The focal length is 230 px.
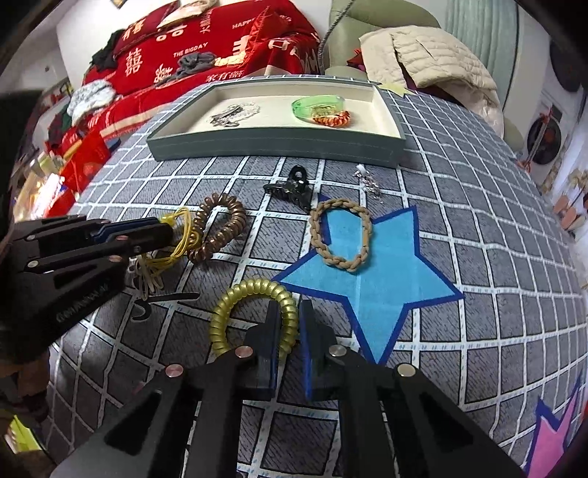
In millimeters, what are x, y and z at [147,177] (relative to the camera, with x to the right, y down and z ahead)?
(-168, -88, 224)

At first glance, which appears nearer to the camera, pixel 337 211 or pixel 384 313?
pixel 384 313

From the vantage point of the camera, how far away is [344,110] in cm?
24.7

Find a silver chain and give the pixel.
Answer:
(233, 112)

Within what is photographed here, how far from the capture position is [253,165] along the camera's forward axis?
21.2cm

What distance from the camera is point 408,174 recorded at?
19.7cm

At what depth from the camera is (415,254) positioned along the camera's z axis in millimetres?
146

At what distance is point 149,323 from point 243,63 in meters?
1.29

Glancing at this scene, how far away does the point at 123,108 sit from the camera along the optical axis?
98.8 cm

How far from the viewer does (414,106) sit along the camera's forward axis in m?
0.31

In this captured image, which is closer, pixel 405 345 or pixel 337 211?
pixel 405 345

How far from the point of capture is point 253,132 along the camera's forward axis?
0.645ft

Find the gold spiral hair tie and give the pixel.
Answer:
(254, 291)

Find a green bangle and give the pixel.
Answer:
(318, 105)

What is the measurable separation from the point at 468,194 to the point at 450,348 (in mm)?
169

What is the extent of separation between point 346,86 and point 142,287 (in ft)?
1.30

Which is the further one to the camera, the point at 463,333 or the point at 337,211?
the point at 337,211

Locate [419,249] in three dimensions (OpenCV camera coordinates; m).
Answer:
(0.098, -0.001, 0.148)

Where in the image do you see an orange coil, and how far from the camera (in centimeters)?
(333, 120), 23.7 centimeters

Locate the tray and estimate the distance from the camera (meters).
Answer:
(276, 147), 0.209 meters

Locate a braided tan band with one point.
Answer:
(340,234)

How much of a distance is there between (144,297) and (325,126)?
0.27 metres

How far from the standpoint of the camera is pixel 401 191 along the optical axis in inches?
7.17
